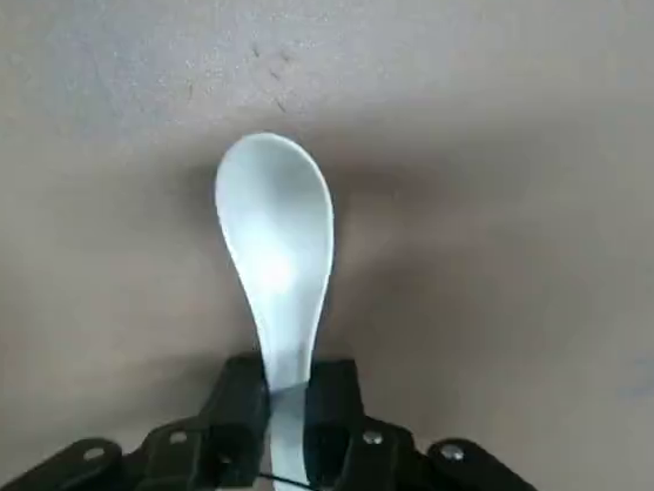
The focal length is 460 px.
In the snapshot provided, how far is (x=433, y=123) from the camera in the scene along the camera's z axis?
0.143 m

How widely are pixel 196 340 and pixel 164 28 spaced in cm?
10.4

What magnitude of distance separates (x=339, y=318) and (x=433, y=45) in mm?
94

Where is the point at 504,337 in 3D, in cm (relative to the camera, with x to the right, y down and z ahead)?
(6.3, 3.3, 16.3)

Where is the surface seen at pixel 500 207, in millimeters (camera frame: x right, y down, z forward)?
(57, -13, 150)

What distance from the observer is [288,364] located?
0.477 ft

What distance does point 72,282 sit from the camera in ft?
0.516

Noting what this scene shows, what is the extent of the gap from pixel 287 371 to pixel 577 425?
0.375 feet

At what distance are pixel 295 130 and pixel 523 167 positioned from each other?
74 millimetres

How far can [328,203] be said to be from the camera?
14.0 cm

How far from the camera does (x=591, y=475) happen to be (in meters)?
0.178

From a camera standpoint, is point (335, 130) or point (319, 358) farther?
point (319, 358)

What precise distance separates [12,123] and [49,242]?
0.040 m

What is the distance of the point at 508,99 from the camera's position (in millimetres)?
141

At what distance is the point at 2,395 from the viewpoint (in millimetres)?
170

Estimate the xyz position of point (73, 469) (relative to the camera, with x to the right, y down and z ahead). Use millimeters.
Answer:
(-51, 45, 90)

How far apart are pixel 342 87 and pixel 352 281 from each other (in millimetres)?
64

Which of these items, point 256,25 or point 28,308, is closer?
point 256,25

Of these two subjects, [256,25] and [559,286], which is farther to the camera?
[559,286]

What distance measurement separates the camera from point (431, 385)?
168 mm

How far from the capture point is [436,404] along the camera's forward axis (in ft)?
0.558
